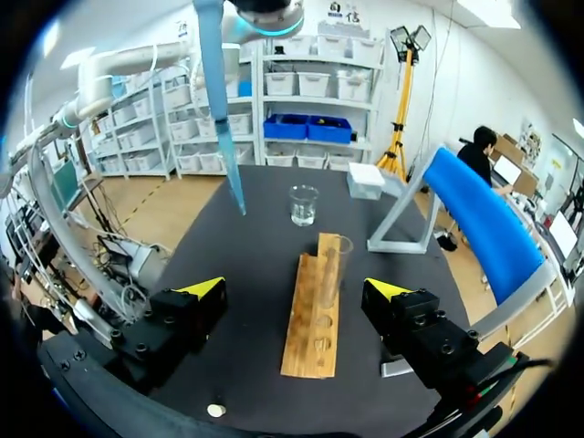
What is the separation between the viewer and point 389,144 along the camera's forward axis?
215.2 centimetres

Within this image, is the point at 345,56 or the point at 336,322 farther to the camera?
the point at 345,56

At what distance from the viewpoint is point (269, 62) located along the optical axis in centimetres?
156.3

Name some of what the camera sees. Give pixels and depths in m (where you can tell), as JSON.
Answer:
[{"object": "beaker", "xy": [304, 205]}, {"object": "tube", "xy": [333, 269], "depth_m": 0.200}, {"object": "rack", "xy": [315, 319], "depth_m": 0.220}]

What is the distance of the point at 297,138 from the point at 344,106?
0.834 meters

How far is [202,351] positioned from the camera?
0.231 m

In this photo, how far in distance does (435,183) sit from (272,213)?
1.319ft

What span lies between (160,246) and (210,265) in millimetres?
1366

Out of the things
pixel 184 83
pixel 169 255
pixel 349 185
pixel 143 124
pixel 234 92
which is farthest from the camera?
pixel 143 124

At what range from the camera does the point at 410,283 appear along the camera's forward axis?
34.2 centimetres

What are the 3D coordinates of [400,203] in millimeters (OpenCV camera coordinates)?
(207, -20, 344)

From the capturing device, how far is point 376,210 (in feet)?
1.792

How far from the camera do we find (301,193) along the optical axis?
1.552 ft

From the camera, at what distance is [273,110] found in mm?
2117

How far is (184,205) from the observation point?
179.6 centimetres

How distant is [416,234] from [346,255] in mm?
401

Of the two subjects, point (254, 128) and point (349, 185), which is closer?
point (349, 185)

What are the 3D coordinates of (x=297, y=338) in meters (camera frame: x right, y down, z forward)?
(0.002, 0.198, 0.256)
